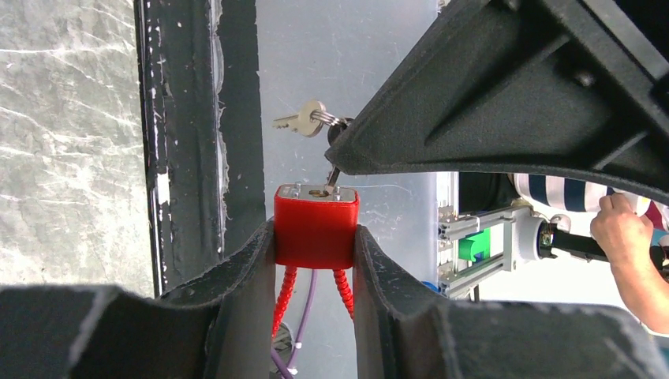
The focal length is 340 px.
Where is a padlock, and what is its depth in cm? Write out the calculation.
Pixel: (314, 213)
Endpoints: (311, 267), (318, 185)
Span in pixels = √((318 - 311)² + (267 - 185)²) = 82 px
True span ≈ 3.3 cm
Distance from the camera = focal length × true span / span in pixels = 340 × 3.3 / 82 = 13.7 cm
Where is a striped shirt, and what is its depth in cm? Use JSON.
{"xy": [572, 195], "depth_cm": 78.5}
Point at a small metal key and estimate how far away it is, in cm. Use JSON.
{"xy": [305, 122], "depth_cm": 12.8}
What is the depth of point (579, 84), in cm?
9.7
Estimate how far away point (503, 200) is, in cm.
95.1
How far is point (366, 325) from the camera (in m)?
0.08
